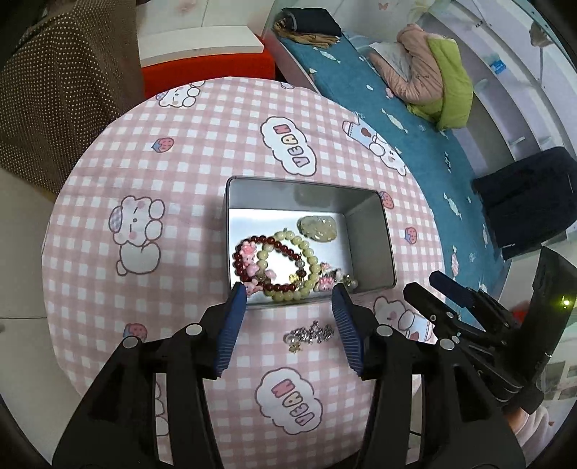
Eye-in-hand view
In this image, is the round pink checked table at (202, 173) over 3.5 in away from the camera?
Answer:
yes
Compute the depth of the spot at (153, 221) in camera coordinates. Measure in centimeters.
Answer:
about 18.6 cm
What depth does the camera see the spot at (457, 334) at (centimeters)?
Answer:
about 10.7 cm
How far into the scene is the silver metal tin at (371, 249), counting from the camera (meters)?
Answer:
about 0.214 m
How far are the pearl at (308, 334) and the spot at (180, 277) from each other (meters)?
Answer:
about 0.136 m
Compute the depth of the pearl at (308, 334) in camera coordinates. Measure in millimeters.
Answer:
about 207 mm
